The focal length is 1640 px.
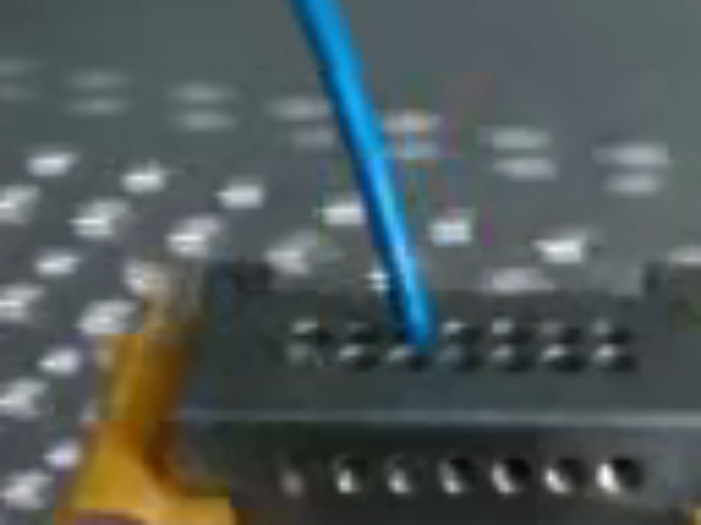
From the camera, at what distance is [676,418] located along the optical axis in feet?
0.37

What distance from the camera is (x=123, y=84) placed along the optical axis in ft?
0.97

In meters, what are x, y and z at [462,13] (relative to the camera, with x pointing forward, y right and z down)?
(0.264, 0.018, -0.040)

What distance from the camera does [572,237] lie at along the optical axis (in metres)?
0.27

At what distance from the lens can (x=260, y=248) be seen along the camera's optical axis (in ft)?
0.97

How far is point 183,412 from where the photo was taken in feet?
0.38

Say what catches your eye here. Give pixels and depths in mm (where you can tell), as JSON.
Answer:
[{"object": "grey rectangular connector", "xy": [468, 374], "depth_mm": 117}, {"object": "thin blue cable", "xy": [320, 8]}]

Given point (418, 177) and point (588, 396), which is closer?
point (588, 396)

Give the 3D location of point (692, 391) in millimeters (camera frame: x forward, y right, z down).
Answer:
(115, 24, 9)

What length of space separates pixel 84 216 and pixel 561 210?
0.09 metres

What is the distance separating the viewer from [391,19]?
27.0 centimetres

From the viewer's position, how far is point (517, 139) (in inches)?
10.51

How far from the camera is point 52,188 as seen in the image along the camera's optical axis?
30.9cm

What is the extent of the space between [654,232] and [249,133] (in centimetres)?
7.3

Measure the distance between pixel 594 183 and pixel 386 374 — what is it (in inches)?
5.99

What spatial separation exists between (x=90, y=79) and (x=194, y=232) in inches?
1.31

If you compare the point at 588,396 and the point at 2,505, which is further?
the point at 2,505
